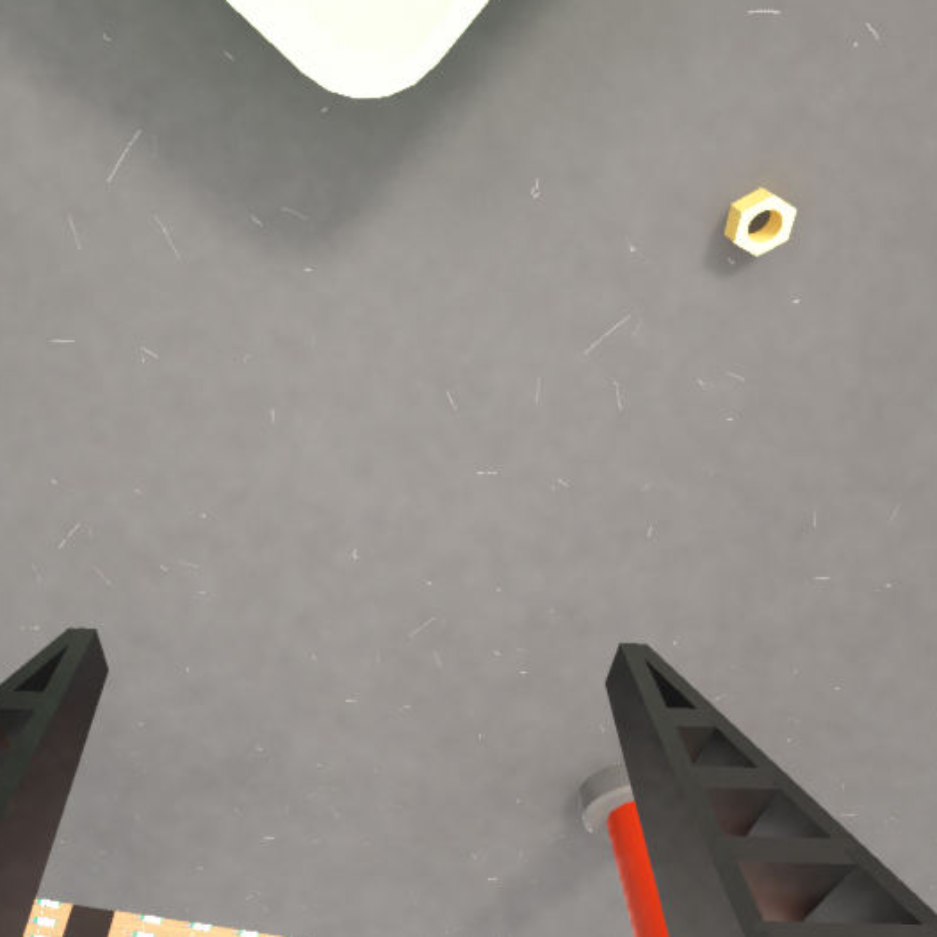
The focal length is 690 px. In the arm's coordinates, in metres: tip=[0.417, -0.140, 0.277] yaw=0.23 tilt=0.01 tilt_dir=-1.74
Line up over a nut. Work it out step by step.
Nut: at (772, 228)
Where the gripper would land: (373, 254)
Gap right in the picture ~ 0.149 m
Gap up in the picture ~ 0.017 m
Picture right, in the arm's axes = (cos(yaw), sin(yaw)) = (cos(0.23), sin(0.23)) = (0.974, 0.228)
Picture up, in the arm's axes = (-sin(yaw), cos(yaw)) = (-0.228, 0.974)
Move = gap right * picture right + gap up * picture up = 0.149 * (0.974, 0.228) + 0.017 * (-0.228, 0.974) = (0.141, 0.051) m
New position = tip + move = (0.417, -0.140) + (0.141, 0.051) = (0.558, -0.089) m
Distance to move = sqrt(0.141**2 + 0.051**2) = 0.150 m
Lined up to begin with (within 0.02 m)? 0.150 >= 0.02, so no
